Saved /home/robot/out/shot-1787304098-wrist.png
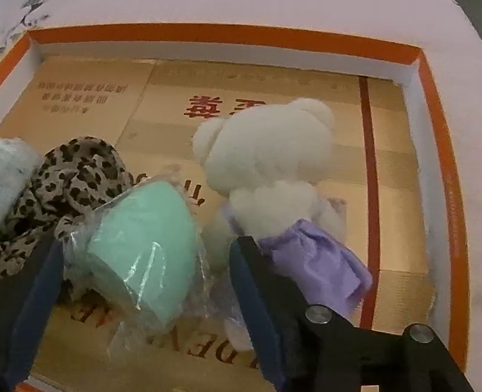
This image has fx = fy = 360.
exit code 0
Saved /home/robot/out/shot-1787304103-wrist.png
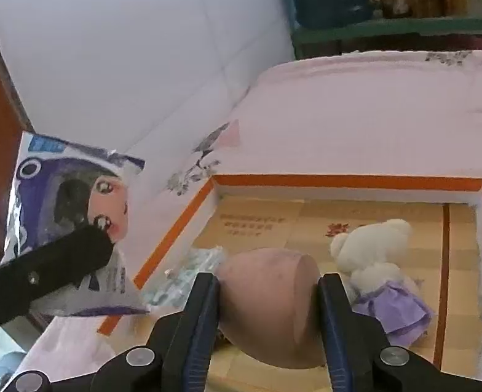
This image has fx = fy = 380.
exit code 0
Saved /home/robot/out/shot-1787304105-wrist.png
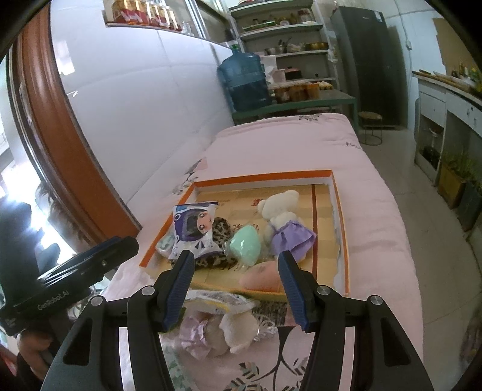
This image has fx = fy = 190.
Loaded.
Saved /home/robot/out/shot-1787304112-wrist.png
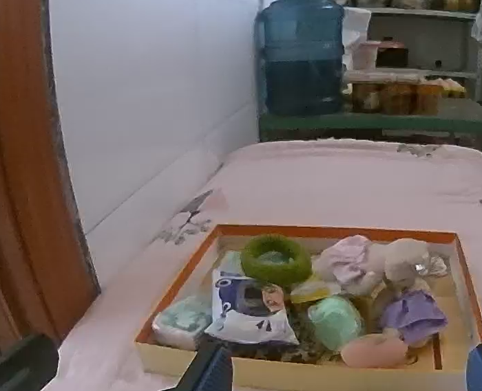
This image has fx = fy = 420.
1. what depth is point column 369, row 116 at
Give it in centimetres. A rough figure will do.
127 centimeters
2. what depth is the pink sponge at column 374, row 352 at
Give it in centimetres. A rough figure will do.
29 centimeters
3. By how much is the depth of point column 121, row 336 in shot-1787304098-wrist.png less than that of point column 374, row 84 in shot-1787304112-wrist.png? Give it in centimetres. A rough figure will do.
113 centimeters
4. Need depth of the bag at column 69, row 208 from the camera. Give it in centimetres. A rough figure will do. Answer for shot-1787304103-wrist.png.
16 centimeters
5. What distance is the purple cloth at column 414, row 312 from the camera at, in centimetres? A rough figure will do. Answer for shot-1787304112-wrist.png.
33 centimeters
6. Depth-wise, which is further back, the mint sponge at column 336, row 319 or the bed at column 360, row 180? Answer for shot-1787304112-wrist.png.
the bed
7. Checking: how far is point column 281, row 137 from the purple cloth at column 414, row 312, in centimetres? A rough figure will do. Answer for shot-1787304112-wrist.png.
112 centimeters
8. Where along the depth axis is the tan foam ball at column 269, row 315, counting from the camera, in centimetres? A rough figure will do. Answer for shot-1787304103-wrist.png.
11 centimeters
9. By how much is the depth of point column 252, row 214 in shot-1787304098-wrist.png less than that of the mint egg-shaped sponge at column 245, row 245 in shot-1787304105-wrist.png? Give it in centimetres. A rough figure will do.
8 centimeters
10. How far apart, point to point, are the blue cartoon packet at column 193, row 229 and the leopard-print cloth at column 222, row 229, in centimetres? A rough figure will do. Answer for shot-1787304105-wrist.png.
5 centimeters
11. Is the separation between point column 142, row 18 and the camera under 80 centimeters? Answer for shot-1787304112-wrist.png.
yep
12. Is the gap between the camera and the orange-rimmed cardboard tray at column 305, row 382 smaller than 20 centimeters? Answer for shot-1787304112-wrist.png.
nope
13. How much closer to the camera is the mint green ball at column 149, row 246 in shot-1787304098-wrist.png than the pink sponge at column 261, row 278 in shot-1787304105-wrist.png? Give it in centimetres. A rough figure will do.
7 centimeters
